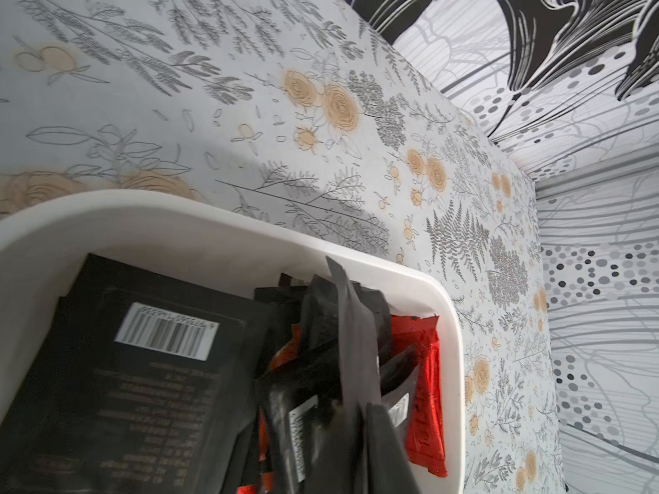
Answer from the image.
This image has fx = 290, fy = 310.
How far in the gripper's pointing direction does the black barcode-labelled sachet near [160, 330] lie beyond the fingertips?
1. 1.0 centimetres
2. 0.5 centimetres
3. 1.8 centimetres
4. 3.5 centimetres
4. 3.5 centimetres
What lateral and vertical jog brings the TCP onto the line toward the black barcode-labelled sachet near [160, 330]?
1. left: 8.5 centimetres / up: 0.6 centimetres
2. right: 8.5 centimetres / up: 0.6 centimetres
1. left: 8.5 centimetres / up: 0.6 centimetres
